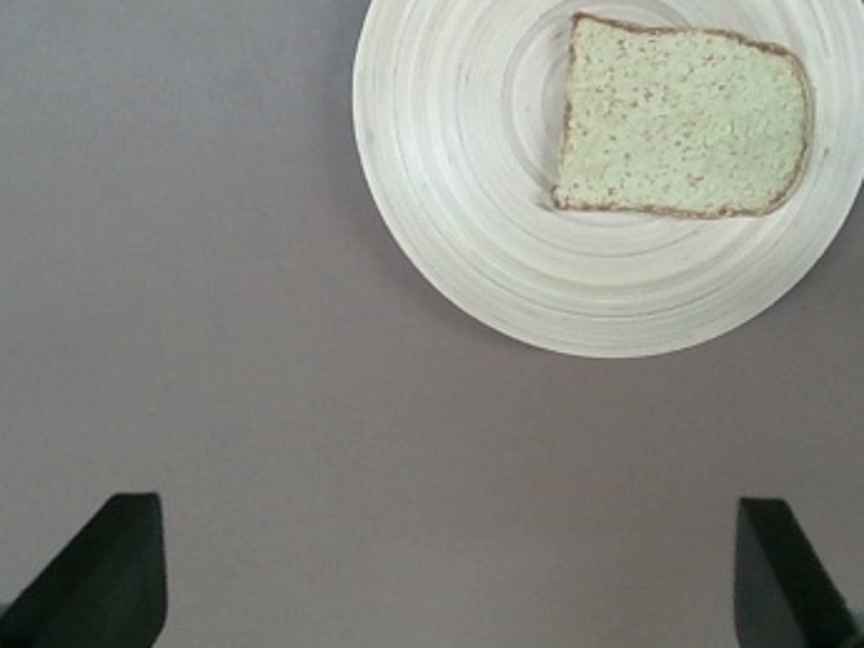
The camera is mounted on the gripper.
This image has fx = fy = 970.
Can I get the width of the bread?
141 mm
